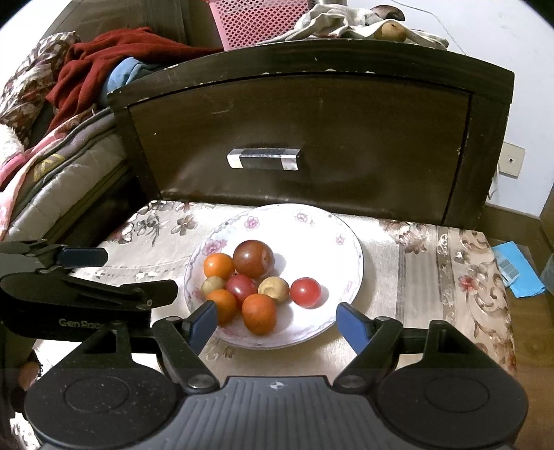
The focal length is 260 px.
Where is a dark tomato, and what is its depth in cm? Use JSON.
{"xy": [252, 257], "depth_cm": 24.7}
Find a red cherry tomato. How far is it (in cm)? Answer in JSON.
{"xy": [304, 294], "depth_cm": 22.4}
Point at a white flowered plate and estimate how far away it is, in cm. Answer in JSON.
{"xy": [310, 242], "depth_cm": 28.8}
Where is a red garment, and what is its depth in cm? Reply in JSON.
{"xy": [87, 81], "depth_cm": 29.8}
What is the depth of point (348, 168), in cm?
27.4
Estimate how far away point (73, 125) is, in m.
0.308
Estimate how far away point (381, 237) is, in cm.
28.4
